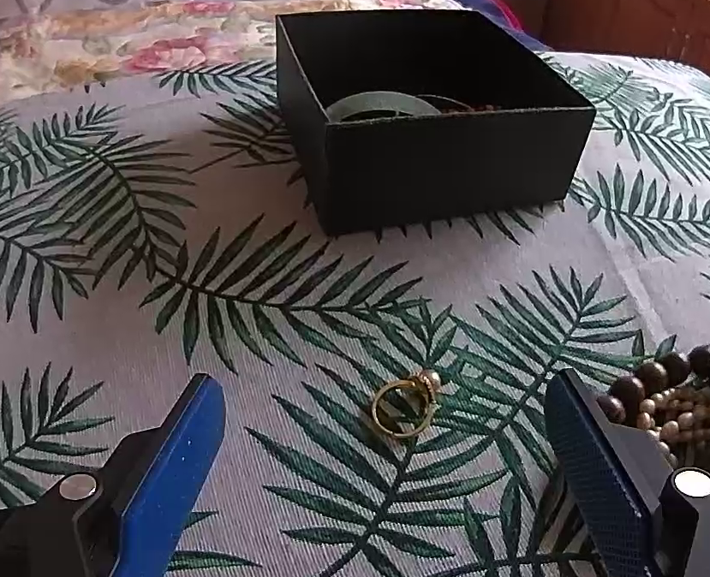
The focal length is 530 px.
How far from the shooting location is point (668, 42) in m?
1.251

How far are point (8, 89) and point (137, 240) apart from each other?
92.1cm

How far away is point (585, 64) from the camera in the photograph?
39.2 centimetres

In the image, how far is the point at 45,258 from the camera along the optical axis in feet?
0.682

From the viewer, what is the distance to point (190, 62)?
0.995 m

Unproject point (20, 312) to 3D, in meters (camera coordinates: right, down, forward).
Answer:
(-0.139, 0.013, 0.187)

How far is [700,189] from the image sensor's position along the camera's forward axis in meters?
0.276

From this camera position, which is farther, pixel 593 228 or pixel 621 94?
pixel 621 94

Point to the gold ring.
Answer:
(397, 406)

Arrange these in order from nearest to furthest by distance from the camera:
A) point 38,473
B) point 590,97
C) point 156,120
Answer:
point 38,473, point 156,120, point 590,97

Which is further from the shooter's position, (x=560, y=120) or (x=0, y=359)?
(x=560, y=120)

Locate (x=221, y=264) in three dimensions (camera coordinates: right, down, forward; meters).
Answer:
(-0.055, -0.009, 0.213)

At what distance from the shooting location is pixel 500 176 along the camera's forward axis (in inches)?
8.92

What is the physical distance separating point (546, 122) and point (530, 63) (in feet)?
0.207

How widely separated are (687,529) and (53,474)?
0.172 m

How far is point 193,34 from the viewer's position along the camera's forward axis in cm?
110.2

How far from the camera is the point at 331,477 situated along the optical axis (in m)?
0.156

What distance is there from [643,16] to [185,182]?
164.1 cm
